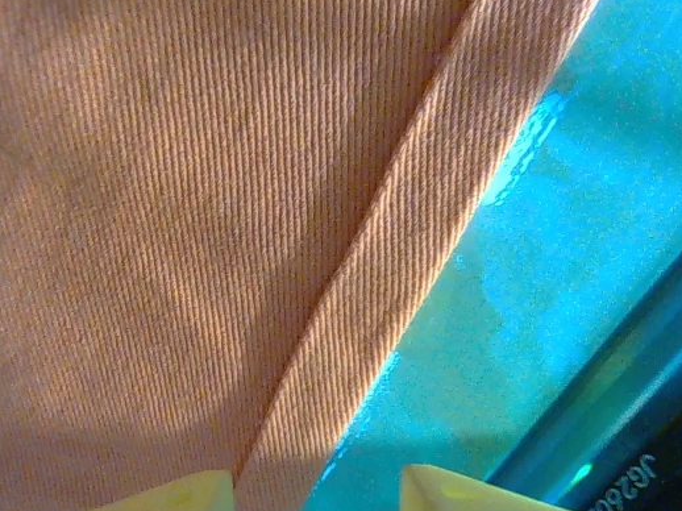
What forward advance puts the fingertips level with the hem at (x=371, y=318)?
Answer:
Roughly 2.5 cm
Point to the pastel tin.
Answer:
Not found
